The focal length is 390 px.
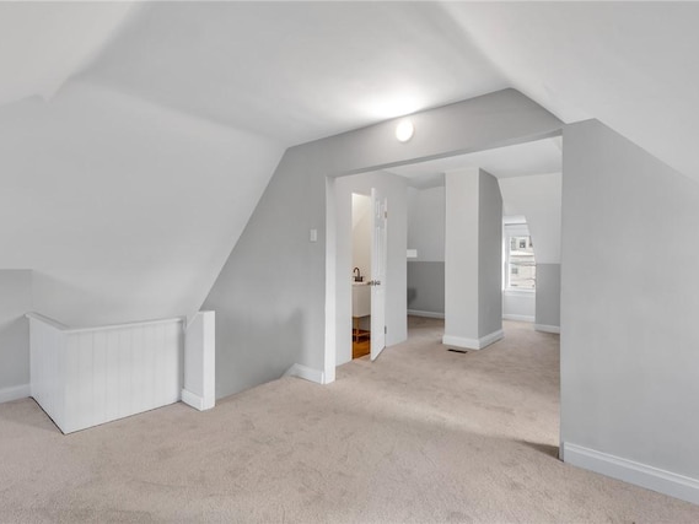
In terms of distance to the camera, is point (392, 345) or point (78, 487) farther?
point (392, 345)

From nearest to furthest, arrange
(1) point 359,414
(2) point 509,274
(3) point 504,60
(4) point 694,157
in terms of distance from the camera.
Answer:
(4) point 694,157 → (3) point 504,60 → (1) point 359,414 → (2) point 509,274

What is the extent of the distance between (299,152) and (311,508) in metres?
3.02

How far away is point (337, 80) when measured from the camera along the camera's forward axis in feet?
7.97

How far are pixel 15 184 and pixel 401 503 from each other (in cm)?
322

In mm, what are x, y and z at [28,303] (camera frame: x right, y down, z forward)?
(-2779, 362, 3476)

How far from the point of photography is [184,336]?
10.5 ft

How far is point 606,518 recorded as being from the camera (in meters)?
1.78

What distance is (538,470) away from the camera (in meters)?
2.18

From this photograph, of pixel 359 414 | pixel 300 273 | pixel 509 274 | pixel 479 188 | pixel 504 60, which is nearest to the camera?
pixel 504 60

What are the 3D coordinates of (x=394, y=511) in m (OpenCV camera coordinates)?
(0.22, 1.17, 1.85)

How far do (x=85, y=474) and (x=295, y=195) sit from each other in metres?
2.66

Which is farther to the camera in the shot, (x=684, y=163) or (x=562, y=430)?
(x=562, y=430)

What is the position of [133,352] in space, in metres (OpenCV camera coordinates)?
(-1.61, 0.68, 2.98)

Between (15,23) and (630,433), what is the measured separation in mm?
3341

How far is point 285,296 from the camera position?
396 centimetres

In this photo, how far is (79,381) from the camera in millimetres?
2717

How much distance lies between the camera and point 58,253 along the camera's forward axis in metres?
3.43

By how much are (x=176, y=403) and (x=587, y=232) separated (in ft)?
10.5

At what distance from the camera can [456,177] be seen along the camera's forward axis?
5.40m

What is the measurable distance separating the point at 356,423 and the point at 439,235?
218 inches

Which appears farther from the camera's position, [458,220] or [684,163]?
[458,220]

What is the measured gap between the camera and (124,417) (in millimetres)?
2930
